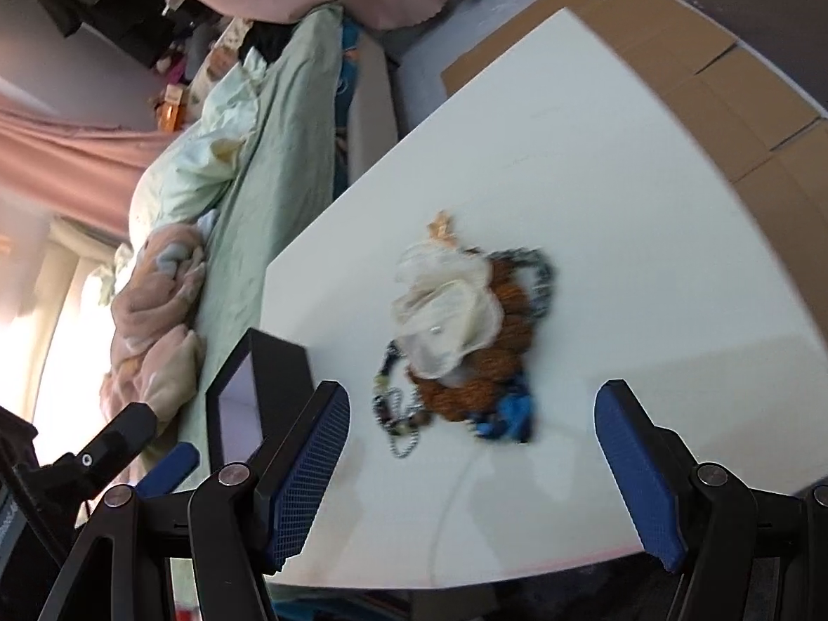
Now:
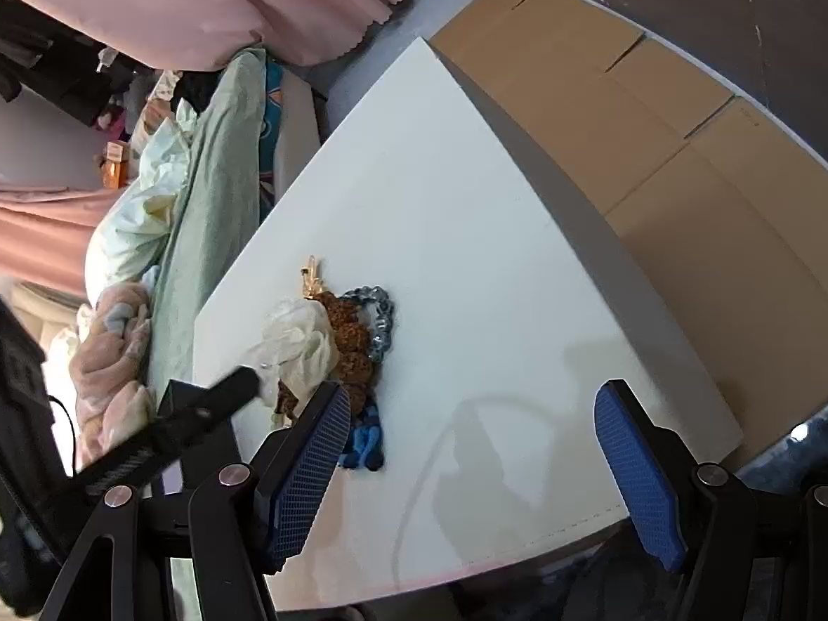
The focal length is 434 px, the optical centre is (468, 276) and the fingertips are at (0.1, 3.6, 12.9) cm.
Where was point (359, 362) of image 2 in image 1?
[519, 325]
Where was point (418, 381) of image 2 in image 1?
[583, 351]
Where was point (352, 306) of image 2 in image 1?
[506, 267]
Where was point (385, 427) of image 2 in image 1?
[539, 397]
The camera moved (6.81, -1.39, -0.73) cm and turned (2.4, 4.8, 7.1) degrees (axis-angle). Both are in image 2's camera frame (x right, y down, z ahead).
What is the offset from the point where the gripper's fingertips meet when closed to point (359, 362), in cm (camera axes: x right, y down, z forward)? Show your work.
Match in image 1: (519, 325)
Lens distortion: small
With the camera's turn undone = (519, 325) rotated by (-2.4, -4.8, -7.1) degrees = (489, 339)
Parallax in x = 489 - 359 = 130 px
Pixels from centre = 489 - 468 = 21 px
Depth = (focal length · move right - pixels from centre · move ahead) / parallax = (434 · 6.81 - 21 · (-0.73)) / 130 = (2955.54 - (-15.33)) / 130 = 2970.87 / 130 = 22.9 cm
Right of the camera ≈ -6.0 cm
Down from the camera ≈ 4.7 cm
Offset = (right, down, depth) - fingertips = (-6.0, 4.7, 22.9) - (0.1, 3.6, 12.9) = (-6.1, 1.1, 10.0) cm
Would the fingertips close on that exact spot? no
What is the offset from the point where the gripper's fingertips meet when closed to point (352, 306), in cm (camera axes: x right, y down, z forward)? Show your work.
Match in image 1: (506, 267)
Lens distortion: small
With the camera's turn undone = (506, 267) rotated by (-2.4, -4.8, -7.1) degrees = (469, 283)
Parallax in x = 469 - 352 = 117 px
Pixels from centre = 469 - 468 = 1 px
Depth = (focal length · move right - pixels from centre · move ahead) / parallax = (434 · 6.81 - 1 · (-0.73)) / 117 = (2955.54 - (-0.73)) / 117 = 2956.27 / 117 = 25.3 cm
Right of the camera = (x - centre x) · depth / focal length = (352 - 468) · 25.3 / 434 = -6.8 cm
Down from the camera = (y - centre y) · depth / focal length = (306 - 276) · 25.3 / 434 = 1.7 cm
Offset = (right, down, depth) - fingertips = (-6.8, 1.7, 25.3) - (0.1, 3.6, 12.9) = (-6.9, -1.9, 12.4) cm
Would the fingertips close on that exact spot? no
